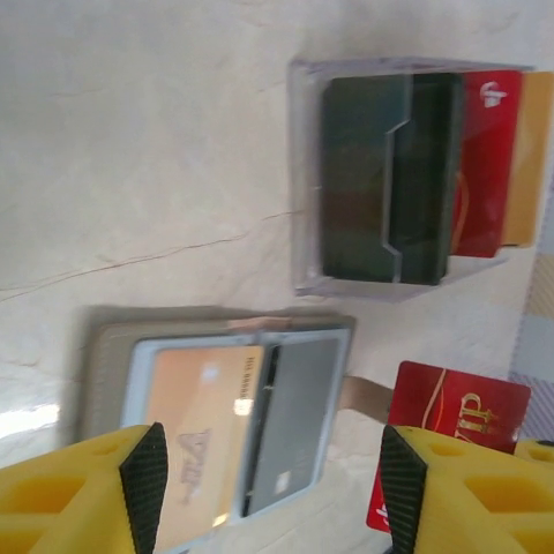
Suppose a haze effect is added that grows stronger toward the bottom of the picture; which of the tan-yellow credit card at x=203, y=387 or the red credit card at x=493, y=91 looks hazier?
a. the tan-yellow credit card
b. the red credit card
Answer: a
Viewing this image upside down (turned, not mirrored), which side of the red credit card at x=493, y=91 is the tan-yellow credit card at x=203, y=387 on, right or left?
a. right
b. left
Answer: a
